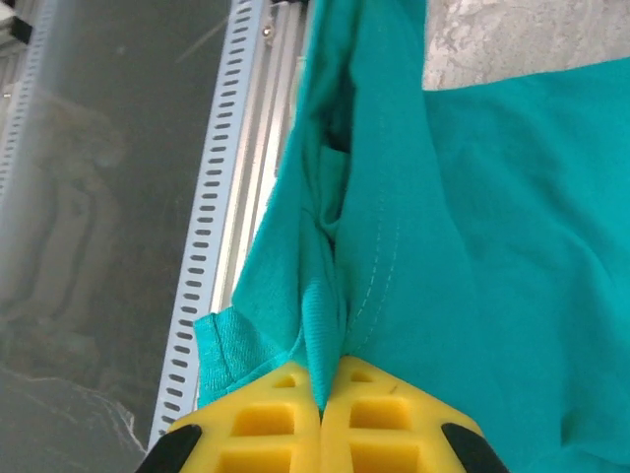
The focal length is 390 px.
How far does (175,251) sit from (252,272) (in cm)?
27.3

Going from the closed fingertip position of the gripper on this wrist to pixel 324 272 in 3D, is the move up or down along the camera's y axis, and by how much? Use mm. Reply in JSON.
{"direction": "up", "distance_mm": 27}

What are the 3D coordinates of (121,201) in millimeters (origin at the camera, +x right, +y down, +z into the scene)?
(-197, -36, 387)

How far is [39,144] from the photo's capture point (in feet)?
1.59

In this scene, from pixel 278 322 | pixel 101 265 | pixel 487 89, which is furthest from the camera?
pixel 101 265

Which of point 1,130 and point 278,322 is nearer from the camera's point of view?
point 278,322

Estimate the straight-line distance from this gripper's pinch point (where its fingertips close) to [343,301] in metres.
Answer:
0.02

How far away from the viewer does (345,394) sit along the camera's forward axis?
2.92 inches

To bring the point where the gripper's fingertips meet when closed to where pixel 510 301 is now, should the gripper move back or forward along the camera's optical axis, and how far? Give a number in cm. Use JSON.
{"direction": "forward", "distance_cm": 10.7}

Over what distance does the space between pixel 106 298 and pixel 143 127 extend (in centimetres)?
17.6

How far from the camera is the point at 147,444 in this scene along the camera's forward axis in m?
0.31

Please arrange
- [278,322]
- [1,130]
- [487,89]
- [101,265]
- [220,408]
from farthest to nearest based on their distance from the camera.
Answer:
[1,130], [101,265], [487,89], [278,322], [220,408]

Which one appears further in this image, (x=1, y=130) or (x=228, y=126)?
(x=1, y=130)

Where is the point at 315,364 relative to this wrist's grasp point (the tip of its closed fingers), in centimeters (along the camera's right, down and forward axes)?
(-0.1, -1.0, -1.8)

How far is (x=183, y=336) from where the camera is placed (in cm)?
31.5

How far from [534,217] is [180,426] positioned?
0.673ft

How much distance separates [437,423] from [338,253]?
47 millimetres

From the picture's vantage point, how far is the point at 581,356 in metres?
0.19

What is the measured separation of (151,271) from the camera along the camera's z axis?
0.35 metres

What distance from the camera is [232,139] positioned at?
1.105 feet

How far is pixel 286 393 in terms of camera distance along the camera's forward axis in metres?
0.07

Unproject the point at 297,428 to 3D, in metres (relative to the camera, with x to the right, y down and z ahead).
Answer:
(-0.003, 0.032, 0.064)

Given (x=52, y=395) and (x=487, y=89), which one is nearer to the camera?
(x=487, y=89)

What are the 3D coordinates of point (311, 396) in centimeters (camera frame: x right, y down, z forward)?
(-0.1, 3.1, 7.4)

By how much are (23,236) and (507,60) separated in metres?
0.53

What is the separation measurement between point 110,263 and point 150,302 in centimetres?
7.1

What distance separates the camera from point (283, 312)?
0.09m
